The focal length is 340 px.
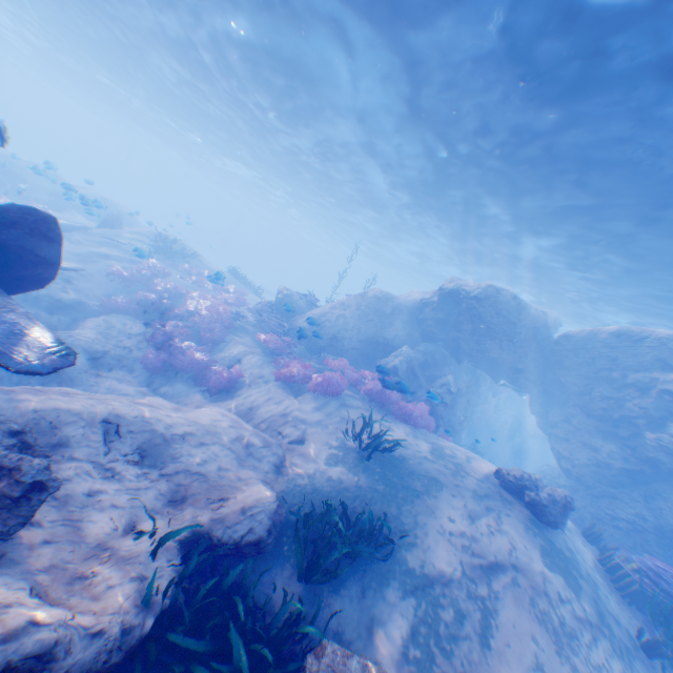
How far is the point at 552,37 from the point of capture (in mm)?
8164

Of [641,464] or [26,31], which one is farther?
[26,31]

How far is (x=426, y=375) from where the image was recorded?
15.9 metres

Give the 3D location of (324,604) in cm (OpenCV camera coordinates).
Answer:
(-19, 420, 529)

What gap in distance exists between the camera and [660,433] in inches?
475

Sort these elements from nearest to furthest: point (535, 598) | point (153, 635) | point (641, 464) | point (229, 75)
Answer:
point (153, 635) < point (535, 598) < point (641, 464) < point (229, 75)

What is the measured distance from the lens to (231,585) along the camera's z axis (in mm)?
4762

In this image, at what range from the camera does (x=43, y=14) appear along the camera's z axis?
24312mm

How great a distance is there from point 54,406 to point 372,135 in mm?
17143

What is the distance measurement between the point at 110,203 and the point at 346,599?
32649 millimetres

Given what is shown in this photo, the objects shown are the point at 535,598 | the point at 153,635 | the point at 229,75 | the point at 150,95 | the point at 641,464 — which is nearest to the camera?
the point at 153,635

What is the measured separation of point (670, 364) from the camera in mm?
12922

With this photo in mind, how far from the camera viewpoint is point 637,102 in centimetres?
860

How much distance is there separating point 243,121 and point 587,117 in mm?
22089

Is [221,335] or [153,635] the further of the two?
[221,335]

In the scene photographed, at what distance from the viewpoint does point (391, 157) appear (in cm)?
1798

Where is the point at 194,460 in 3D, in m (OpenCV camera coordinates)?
(-2.80, 2.43, 6.61)

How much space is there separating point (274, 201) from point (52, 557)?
49.2m

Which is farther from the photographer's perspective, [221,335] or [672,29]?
[221,335]

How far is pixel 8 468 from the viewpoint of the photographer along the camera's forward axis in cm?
382

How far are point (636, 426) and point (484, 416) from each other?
37.6 ft

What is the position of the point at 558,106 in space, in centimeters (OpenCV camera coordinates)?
(653, -675, 988)

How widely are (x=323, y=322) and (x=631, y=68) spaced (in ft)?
42.3
